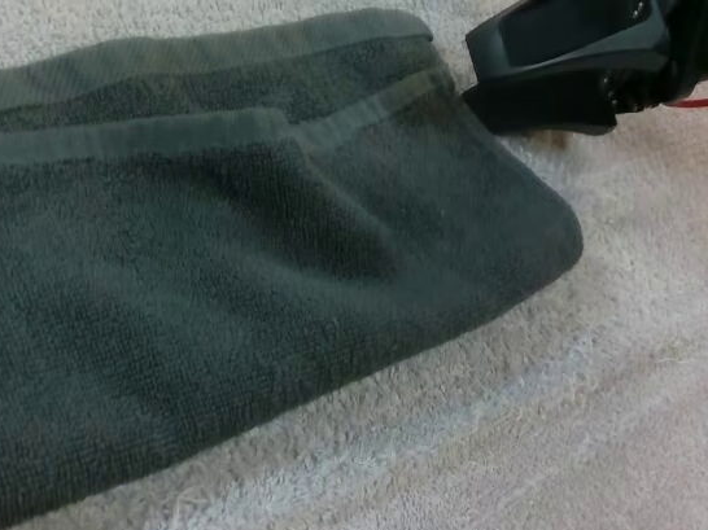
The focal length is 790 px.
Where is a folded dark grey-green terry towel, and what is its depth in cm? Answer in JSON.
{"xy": [204, 259], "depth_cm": 27.3}
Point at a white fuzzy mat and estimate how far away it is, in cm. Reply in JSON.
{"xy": [462, 493], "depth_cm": 30.4}
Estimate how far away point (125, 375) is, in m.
0.244
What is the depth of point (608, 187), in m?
0.401
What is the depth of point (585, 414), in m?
0.347
